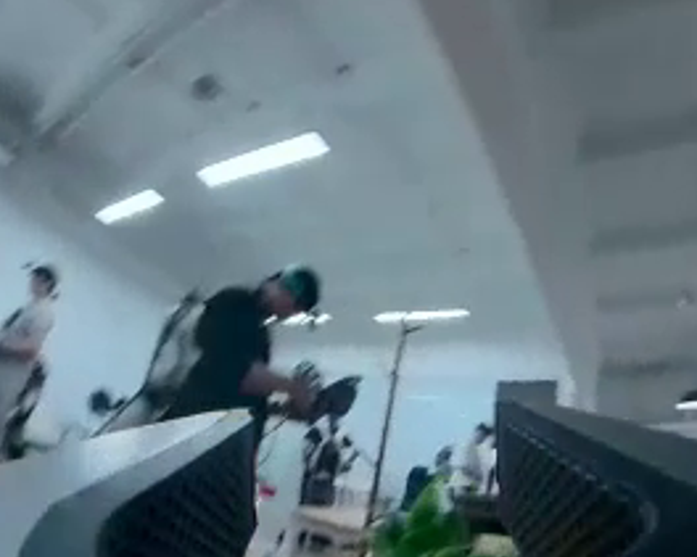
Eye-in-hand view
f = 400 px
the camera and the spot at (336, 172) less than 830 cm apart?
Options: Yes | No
Yes
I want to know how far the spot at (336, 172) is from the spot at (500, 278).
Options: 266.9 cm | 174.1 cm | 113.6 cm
266.9 cm
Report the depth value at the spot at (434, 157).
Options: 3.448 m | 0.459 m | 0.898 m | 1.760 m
3.448 m
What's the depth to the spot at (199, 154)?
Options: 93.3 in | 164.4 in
164.4 in
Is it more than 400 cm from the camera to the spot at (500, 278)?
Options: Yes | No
Yes
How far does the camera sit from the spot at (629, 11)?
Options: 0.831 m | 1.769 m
1.769 m
